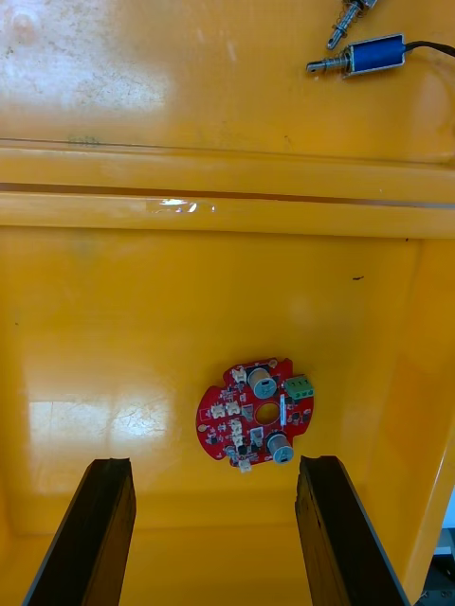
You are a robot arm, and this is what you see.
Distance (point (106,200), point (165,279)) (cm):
8
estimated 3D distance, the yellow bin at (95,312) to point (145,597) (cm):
22
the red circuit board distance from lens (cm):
27
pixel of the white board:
no white board in view
